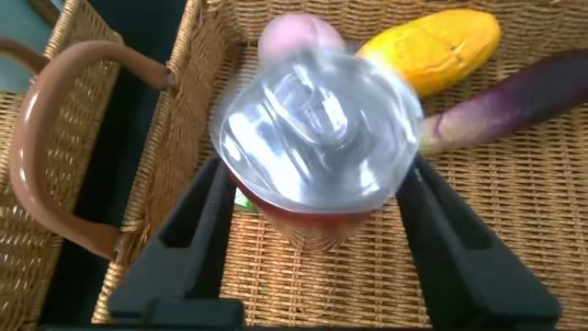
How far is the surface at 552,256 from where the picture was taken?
~21.2 centimeters.
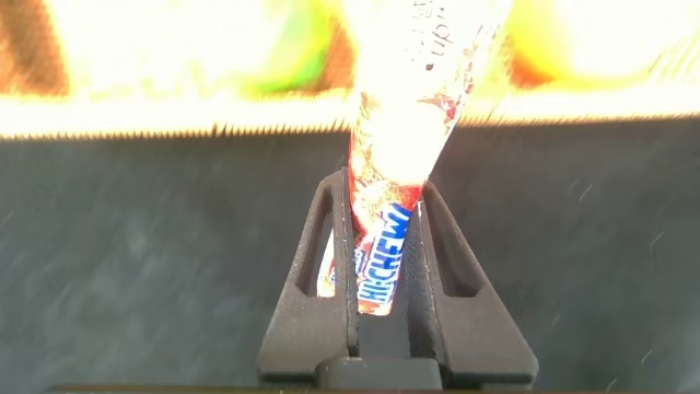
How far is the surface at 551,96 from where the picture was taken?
~17.5 centimeters.
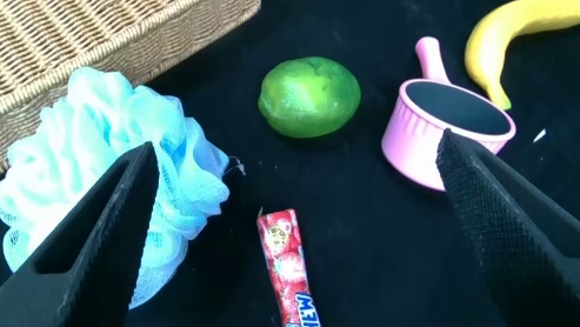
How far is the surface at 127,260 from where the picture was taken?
~9.4 centimeters.
